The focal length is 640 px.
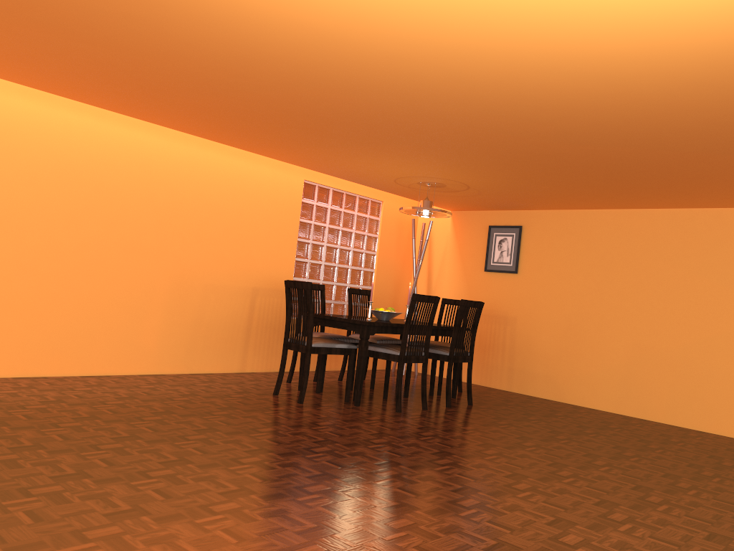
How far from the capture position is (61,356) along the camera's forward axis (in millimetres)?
4210

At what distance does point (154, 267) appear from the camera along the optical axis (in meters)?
4.66

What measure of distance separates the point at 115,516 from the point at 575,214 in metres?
4.75

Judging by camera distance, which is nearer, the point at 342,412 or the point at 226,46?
the point at 226,46

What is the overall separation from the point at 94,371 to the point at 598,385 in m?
3.98

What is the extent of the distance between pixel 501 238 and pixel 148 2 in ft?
14.6

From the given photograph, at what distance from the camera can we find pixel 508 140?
362 cm

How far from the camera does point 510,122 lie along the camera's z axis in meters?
3.25

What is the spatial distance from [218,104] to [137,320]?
73.4 inches

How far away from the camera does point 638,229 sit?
530cm

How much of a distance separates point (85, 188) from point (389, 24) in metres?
2.84

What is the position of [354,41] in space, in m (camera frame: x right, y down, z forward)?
(-0.05, -0.89, 2.43)

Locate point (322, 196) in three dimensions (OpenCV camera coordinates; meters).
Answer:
(-0.41, -0.72, 5.87)

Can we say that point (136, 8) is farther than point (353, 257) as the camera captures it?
No

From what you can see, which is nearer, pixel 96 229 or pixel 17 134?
pixel 17 134

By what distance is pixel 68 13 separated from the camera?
2455 mm

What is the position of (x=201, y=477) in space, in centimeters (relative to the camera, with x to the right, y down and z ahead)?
(-63, 77, 242)

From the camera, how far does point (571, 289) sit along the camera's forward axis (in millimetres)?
5643

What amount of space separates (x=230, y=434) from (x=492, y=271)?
3.67m

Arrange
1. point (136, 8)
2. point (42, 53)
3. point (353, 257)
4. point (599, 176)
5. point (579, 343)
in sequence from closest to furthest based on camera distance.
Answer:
point (136, 8)
point (42, 53)
point (599, 176)
point (579, 343)
point (353, 257)

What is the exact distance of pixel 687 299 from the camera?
197 inches

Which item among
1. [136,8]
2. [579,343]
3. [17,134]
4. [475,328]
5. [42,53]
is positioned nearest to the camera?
[136,8]

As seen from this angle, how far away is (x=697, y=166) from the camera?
12.2ft
